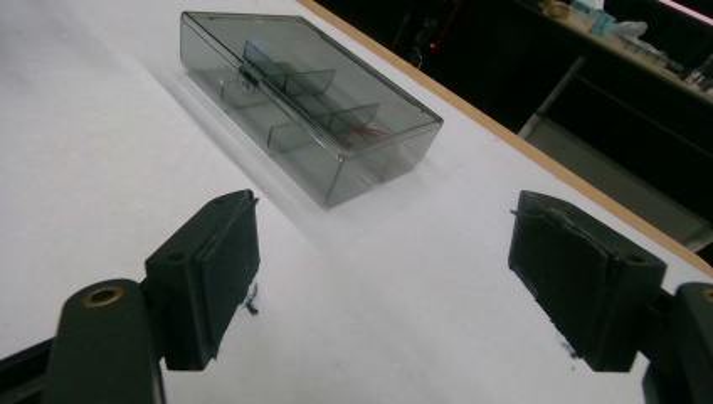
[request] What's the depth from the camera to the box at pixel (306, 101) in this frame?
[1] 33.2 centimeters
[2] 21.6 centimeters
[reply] [1] 33.2 centimeters
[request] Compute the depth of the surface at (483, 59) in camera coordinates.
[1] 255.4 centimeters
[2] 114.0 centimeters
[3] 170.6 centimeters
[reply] [3] 170.6 centimeters
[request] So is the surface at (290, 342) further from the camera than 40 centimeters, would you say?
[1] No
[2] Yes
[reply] [1] No
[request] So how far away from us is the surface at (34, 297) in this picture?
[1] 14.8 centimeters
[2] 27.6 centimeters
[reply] [1] 14.8 centimeters
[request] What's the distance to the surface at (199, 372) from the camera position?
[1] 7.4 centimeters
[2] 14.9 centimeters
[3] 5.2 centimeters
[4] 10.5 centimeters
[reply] [2] 14.9 centimeters
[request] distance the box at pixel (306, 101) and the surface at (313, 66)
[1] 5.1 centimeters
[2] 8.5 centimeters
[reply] [1] 5.1 centimeters
